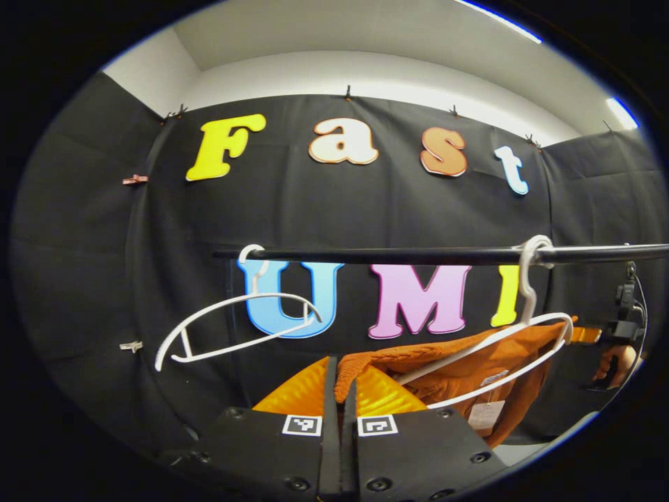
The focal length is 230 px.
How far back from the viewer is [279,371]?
0.63 m

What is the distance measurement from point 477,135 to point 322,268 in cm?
97.6

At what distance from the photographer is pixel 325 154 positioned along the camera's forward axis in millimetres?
711

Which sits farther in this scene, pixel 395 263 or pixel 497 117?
pixel 497 117

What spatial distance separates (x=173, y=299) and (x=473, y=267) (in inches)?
42.71

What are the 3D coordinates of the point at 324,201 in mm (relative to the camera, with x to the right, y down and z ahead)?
(-33, -181, 706)

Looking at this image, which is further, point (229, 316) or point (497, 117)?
point (497, 117)

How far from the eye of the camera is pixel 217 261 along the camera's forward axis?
658 mm

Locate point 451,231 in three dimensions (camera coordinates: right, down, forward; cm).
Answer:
(41.8, -8.0, 71.4)

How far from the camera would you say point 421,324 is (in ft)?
2.20

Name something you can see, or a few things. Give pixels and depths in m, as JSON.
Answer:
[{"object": "rail", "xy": [382, 254], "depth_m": 0.226}, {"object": "sweater", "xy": [448, 371], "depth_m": 0.151}]

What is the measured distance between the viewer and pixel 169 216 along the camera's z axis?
0.64 metres

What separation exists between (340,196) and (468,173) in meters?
0.53

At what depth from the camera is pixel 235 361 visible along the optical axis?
0.43m

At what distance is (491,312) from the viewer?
690 mm

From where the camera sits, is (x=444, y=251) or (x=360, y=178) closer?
(x=444, y=251)

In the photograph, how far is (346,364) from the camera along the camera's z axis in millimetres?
117

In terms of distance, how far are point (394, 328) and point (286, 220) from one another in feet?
1.74
